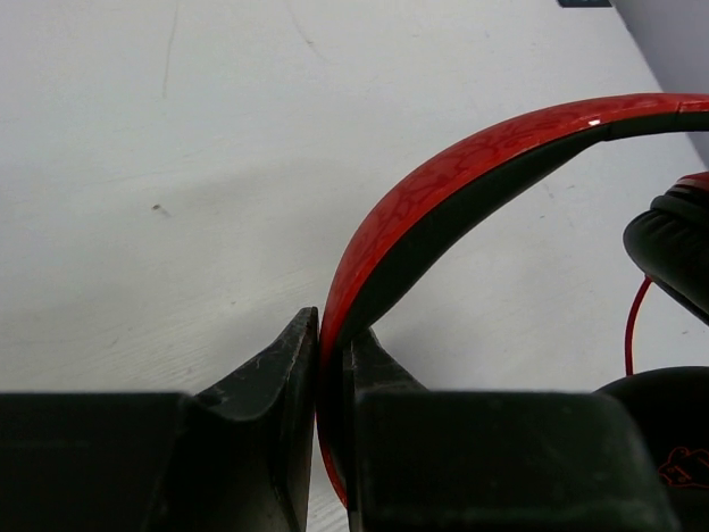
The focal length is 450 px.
* **range to the headphones at (676,249) (mm):** 122
* **point (18,246) distance from the white counter at (165,164) (mm):** 85
* **far object point (322,183) vs the white counter at (165,164):** point (322,183)
* **closer to camera (point (18,246) vs point (336,246)):** point (18,246)
